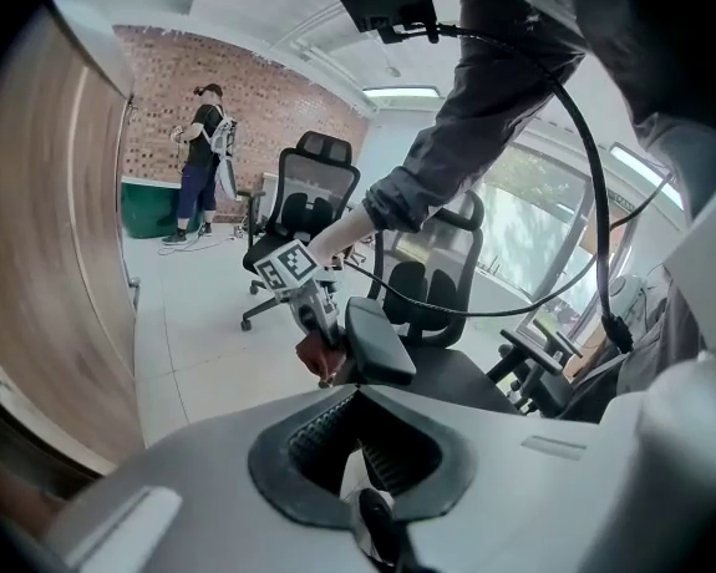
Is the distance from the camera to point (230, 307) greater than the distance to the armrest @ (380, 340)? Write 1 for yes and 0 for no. 1
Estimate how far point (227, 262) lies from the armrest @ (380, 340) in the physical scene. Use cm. around 176.7 cm
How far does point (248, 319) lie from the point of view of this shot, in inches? around 38.0 in
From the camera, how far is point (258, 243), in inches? around 37.2 in
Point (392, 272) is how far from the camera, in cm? around 63.8 cm
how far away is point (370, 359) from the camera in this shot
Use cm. around 23.1 cm
